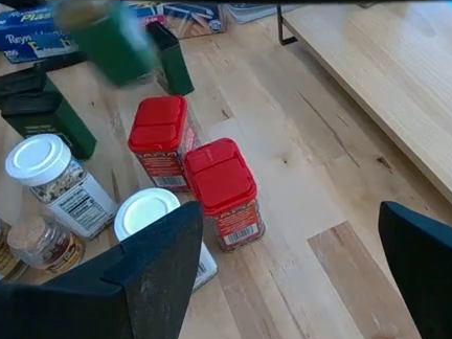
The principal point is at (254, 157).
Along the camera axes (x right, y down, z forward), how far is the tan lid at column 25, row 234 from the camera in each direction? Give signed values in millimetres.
(-194, 63, 277)
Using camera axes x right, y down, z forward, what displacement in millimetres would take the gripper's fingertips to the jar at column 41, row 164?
(-179, -14, 149)
